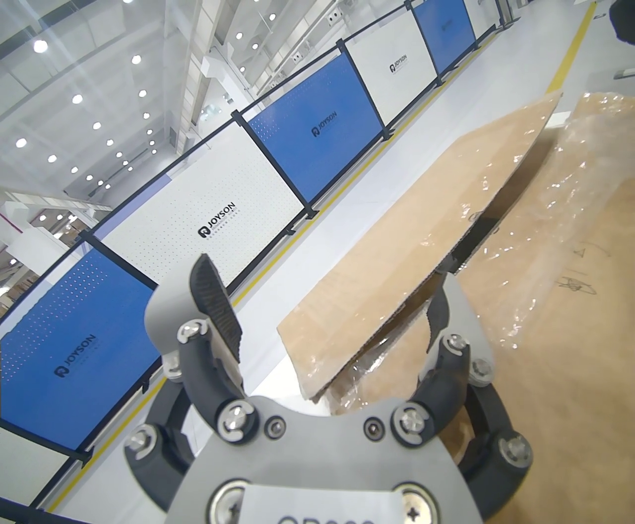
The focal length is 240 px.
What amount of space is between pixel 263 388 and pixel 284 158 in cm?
218.0

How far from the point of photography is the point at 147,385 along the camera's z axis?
189.3 centimetres

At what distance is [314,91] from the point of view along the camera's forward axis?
7.370 feet

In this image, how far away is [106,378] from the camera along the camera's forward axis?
1741 mm

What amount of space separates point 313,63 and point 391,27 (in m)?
1.165

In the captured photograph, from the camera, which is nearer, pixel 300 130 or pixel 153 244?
pixel 153 244

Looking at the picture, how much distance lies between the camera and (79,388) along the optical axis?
165.3 centimetres

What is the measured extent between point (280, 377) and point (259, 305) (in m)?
1.489

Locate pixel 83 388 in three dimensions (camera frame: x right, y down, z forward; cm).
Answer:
(-184.1, 96.5, 166.6)

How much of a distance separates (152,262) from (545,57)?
12.966 feet

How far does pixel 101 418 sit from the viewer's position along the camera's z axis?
1.748m

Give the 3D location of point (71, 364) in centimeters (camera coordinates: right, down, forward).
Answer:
(-186.9, 76.3, 161.4)

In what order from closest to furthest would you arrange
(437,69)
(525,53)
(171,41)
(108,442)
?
(108,442)
(525,53)
(437,69)
(171,41)

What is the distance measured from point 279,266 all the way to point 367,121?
1.911 meters

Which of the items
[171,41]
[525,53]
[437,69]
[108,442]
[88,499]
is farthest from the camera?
[171,41]

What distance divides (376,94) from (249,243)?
2.172 metres

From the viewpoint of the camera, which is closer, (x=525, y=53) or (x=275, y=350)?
(x=275, y=350)

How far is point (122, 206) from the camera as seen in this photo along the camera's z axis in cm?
168.4

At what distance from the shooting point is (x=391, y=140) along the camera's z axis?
8.743ft

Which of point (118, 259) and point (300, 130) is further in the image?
point (300, 130)

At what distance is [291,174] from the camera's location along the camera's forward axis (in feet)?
7.486

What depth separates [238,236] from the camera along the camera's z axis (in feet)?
6.924

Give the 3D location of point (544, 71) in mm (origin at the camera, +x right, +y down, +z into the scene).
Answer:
(1892, -1636, 1787)
